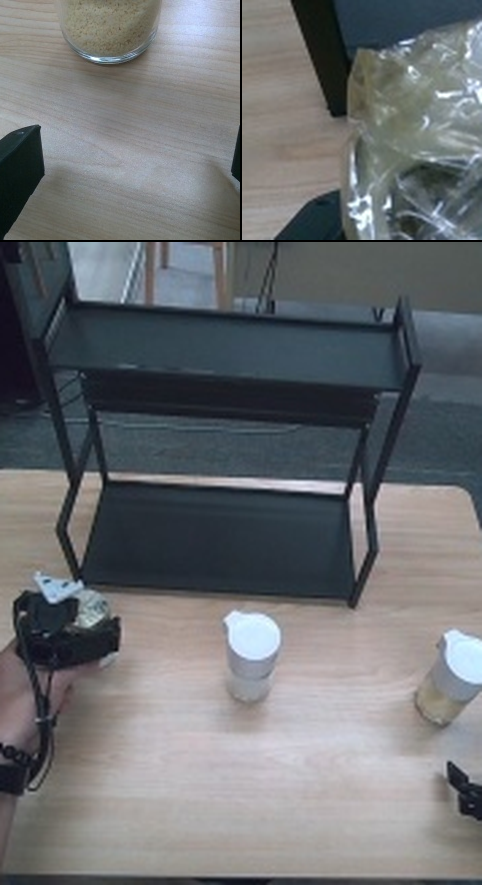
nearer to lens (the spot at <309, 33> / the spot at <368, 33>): the spot at <309, 33>
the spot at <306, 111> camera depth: 20 centimeters
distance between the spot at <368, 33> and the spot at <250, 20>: 5 centimeters
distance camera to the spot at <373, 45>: 20 centimeters
